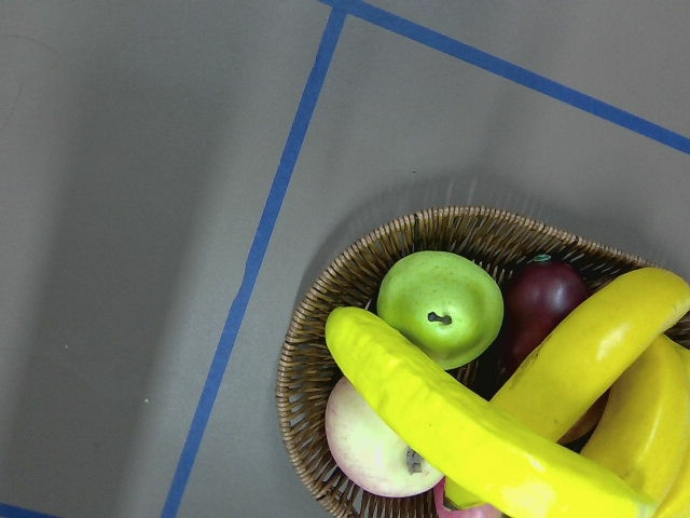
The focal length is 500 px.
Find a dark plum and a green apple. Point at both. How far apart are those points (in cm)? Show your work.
Dark plum: at (544, 297), depth ≈ 29.5 cm
Green apple: at (441, 308), depth ≈ 27.6 cm
Difference in the image plane ≈ 6.5 cm
Depth difference = 29.5 - 27.6 = 1.9 cm
Total distance = √(difference in the image plane² + depth difference²) = √(6.5² + 1.9²) = 6.8 cm
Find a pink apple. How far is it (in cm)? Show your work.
Location: (372, 442)
Edge pixels: (327, 408), (413, 494)
Size in pixels = √((413 - 327)² + (494 - 408)²) = 122 px
True size ≈ 6.9 cm
Depth = focal length × true size / size in pixels = 500 × 6.9 / 122 = 28.3 cm
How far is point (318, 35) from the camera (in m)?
0.315
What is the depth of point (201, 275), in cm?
33.2
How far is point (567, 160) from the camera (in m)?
0.342
